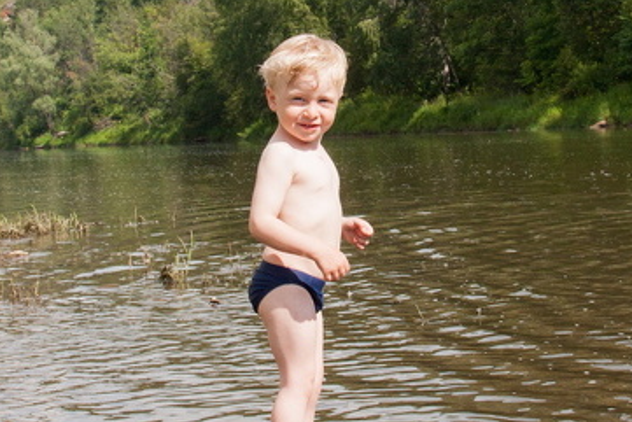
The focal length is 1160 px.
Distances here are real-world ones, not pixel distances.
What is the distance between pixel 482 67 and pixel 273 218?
64.8m

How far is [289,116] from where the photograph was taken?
6175 mm

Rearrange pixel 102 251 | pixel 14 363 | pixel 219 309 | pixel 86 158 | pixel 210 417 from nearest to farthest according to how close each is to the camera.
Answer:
1. pixel 210 417
2. pixel 14 363
3. pixel 219 309
4. pixel 102 251
5. pixel 86 158

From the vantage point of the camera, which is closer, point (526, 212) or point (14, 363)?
point (14, 363)

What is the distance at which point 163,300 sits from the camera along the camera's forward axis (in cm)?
1422

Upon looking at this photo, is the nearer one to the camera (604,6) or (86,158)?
(604,6)

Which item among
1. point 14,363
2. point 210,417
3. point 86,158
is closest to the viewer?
point 210,417

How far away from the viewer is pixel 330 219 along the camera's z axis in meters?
6.39

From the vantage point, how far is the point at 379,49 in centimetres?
7116

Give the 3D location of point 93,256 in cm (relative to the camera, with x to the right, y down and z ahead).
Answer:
(-382, 78, 1969)

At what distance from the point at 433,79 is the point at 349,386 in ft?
212

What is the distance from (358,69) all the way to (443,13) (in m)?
7.51

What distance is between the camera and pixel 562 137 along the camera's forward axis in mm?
47711

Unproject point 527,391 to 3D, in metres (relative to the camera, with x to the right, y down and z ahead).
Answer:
(1.50, 1.29, 8.48)

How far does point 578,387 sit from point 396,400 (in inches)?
50.0

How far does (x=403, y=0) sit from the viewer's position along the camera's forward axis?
7278 centimetres

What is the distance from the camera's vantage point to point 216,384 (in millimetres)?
9404

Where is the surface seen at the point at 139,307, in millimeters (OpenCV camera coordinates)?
(-2127, 1160, 13823)

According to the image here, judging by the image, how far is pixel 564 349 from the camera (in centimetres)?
975

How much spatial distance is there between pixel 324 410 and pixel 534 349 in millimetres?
2389

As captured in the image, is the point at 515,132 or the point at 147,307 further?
the point at 515,132

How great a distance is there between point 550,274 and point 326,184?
7.92 metres

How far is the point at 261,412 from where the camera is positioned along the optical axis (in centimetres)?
840
